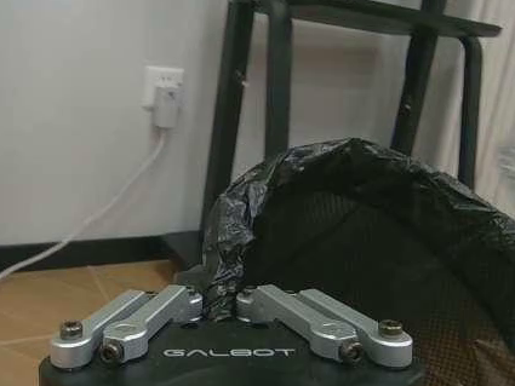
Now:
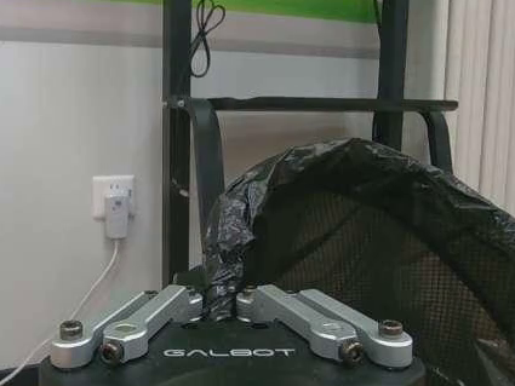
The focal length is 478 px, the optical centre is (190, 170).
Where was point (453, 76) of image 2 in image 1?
[491, 10]
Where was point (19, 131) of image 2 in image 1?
[84, 10]
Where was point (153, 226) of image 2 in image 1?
[196, 123]
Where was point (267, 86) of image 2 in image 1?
out of view
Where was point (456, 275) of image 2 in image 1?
moved
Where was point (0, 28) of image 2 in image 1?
out of view
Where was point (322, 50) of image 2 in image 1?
out of view
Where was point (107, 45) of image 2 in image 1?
out of view
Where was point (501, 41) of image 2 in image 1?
out of view
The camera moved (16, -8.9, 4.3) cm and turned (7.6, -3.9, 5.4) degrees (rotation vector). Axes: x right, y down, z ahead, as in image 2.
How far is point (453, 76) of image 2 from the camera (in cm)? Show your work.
Same point in image 1: (491, 10)
Lens distortion: small
Corrected for the turn = (491, 10) rotated by (-7.6, 3.9, -5.4) degrees = (512, 44)
Shift in x = 512 - 453 = 59 px
Pixels from centre = 512 - 190 = 322 px
Depth = (focal length × move right - pixels from centre × move ahead) / shift = (478 × 16 - 322 × 4.3) / 59 = (7648 - 1384.6) / 59 = 6263.4 / 59 = 106.2 cm
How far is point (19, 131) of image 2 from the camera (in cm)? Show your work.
Same point in image 1: (84, 10)
Lens distortion: small
Corrected for the turn = (84, 10) rotated by (-7.6, 3.9, -5.4) degrees = (110, 88)
Shift in x = 110 - 19 = 91 px
Pixels from centre = 110 - 190 = -80 px
Depth = (focal length × move right - pixels from centre × move ahead) / shift = (478 × 16 - (-80) × 4.3) / 91 = (7648 - (-344)) / 91 = 7992 / 91 = 87.8 cm
